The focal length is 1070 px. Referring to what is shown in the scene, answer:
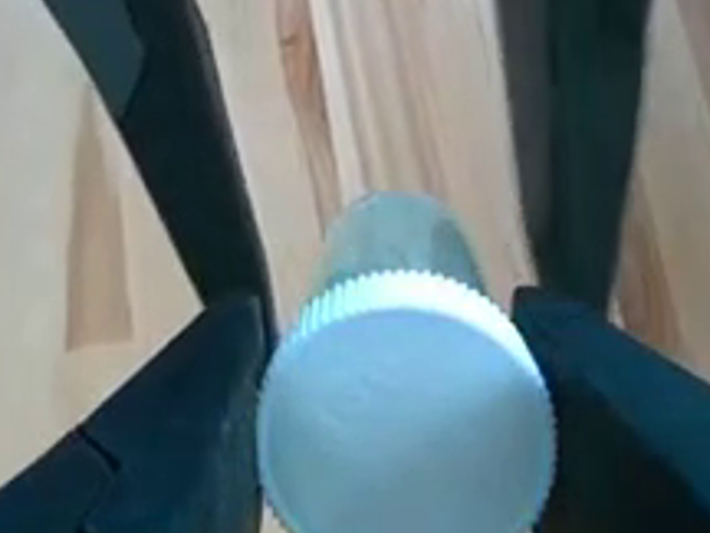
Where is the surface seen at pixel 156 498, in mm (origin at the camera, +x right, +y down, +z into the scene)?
(-12, 14, 66)

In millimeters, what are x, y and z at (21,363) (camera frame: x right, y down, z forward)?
(-137, 39, 435)

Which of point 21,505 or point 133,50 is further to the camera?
point 133,50

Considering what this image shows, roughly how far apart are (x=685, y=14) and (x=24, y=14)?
0.287 meters

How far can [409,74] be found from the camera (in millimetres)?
399

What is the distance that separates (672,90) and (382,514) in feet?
0.983

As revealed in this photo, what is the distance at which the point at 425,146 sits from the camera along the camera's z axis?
39.2 centimetres

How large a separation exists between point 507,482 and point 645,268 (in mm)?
275

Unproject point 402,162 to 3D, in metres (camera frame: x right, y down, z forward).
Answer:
(0.017, -0.039, 0.393)

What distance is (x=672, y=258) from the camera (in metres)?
0.354

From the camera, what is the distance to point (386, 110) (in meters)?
0.399

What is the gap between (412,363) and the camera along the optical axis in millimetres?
92

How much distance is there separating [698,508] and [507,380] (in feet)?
0.085

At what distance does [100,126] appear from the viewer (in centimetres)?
44.4

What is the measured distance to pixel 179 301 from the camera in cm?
41.5

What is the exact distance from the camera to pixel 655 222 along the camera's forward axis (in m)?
0.357

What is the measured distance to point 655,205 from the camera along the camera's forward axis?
35.8 centimetres

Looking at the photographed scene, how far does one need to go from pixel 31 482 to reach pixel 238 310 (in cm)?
3.6
